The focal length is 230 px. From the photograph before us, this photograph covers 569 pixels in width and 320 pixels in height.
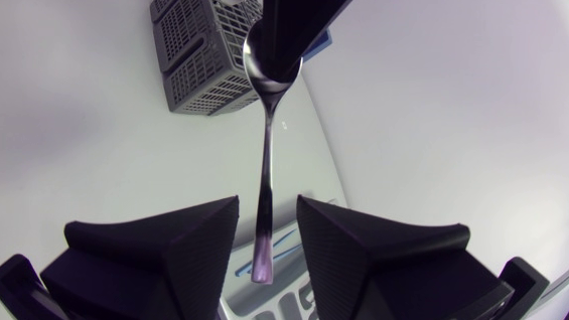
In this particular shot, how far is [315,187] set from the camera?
574 mm

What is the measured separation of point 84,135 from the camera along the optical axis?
0.161 m

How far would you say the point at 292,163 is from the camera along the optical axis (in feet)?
1.670

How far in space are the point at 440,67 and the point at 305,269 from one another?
2.239ft

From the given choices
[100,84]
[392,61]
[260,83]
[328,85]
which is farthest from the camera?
[328,85]

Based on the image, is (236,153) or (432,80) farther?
(432,80)

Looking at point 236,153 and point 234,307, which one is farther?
point 236,153

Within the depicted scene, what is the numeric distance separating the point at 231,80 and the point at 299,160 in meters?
0.332

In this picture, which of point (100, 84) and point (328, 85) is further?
point (328, 85)

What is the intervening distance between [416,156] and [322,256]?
27.36 inches

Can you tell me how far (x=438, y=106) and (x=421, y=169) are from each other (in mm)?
206

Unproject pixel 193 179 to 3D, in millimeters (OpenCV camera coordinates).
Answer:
(-114, 26, 274)

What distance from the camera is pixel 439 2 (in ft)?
1.636

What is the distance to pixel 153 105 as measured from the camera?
0.247 metres

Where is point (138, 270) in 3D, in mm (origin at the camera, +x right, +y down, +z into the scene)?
(-30, 24, 37)

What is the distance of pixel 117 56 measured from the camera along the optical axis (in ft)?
0.680

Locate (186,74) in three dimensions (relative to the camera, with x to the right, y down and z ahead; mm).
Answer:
(-117, -101, 243)

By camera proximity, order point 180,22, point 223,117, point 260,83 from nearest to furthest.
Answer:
point 260,83 < point 180,22 < point 223,117

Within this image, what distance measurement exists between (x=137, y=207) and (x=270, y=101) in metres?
0.187

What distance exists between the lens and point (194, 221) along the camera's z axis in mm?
63

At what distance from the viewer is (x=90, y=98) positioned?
0.172m

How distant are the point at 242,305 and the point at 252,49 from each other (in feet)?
0.939

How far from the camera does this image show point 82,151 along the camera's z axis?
157 mm
